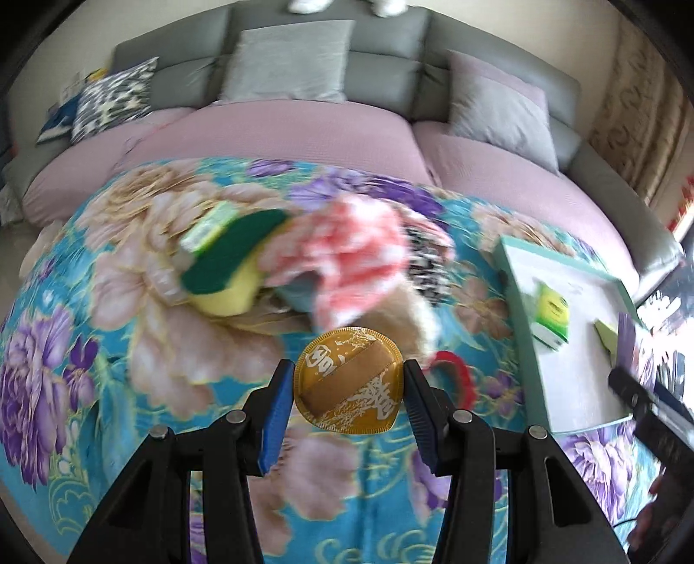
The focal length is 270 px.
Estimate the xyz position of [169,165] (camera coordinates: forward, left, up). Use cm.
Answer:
(34.6, 30.9, 23.3)

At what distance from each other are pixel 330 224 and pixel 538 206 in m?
0.54

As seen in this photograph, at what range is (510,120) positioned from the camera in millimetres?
553

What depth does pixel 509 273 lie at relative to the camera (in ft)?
0.81

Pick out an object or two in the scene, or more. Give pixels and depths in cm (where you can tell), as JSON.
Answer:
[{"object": "green-and-yellow sponge", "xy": [229, 268], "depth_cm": 17.0}, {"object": "flowered blanket", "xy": [78, 329]}, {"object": "round gold pouch", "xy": [347, 384], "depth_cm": 10.9}, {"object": "pink striped cloth", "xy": [347, 260], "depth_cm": 14.4}]

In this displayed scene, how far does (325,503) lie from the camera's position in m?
0.13

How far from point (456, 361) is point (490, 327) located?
0.07 m

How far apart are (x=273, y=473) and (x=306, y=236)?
15.0 cm

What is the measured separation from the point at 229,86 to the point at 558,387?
102.0cm

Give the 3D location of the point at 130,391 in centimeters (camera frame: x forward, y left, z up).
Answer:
(15.2, 17.3, -7.5)

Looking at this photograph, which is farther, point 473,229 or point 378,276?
point 473,229

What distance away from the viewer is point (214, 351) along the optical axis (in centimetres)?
18.8

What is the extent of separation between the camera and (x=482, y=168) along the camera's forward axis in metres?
0.48

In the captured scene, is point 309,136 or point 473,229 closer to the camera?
point 473,229

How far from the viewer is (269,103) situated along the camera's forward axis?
1.865 feet

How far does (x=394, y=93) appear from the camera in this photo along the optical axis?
27.81 inches

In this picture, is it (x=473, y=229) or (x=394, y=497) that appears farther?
(x=473, y=229)

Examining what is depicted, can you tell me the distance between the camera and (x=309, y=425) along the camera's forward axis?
6.57 inches
